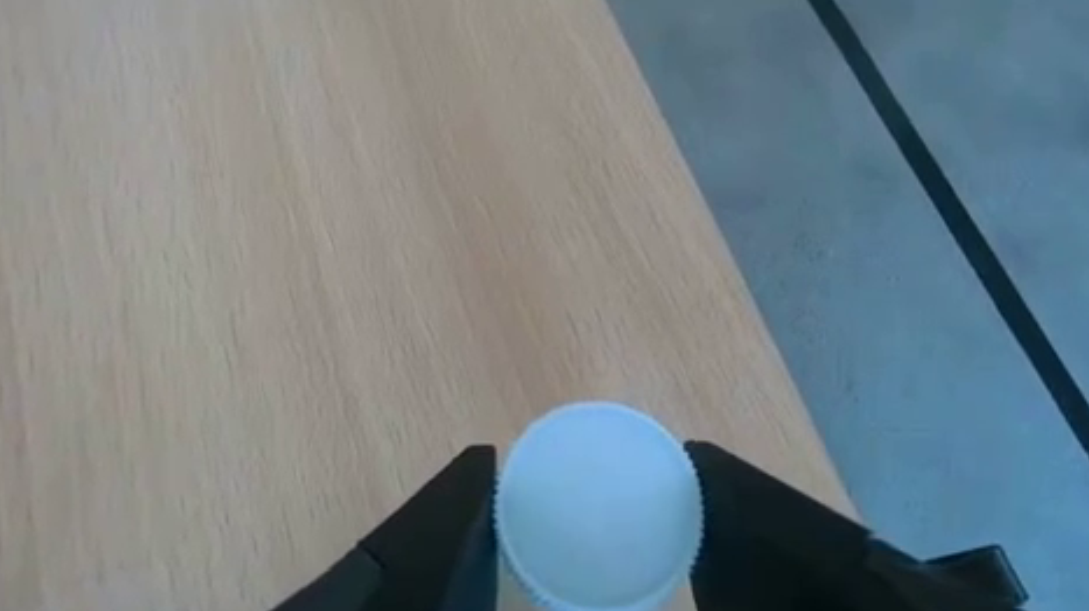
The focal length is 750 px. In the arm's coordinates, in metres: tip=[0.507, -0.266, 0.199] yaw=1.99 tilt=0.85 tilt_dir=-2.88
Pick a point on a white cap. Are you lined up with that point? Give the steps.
White cap: at (598, 486)
Where the gripper would land, going straight down: (598, 473)
Error right in the picture ≈ -0.003 m
Error up in the picture ≈ -0.005 m
Picture right, in the arm's axes = (cos(yaw), sin(yaw)) = (cos(1.99), sin(1.99)) = (-0.407, 0.913)
Picture up, in the arm's axes = (-sin(yaw), cos(yaw)) = (-0.913, -0.407)
Move = error right · picture right + error up · picture up = -0.003 · (-0.407, 0.913) + (-0.005) · (-0.913, -0.407) = (0.006, -0.001) m
Goal = tip + move = (0.507, -0.266) + (0.006, -0.001) = (0.513, -0.267) m
Distance to move = √(0.006² + (-0.001)²) = 0.006 m
Lined up (within 0.02 m)? 0.006 < 0.02, so yes
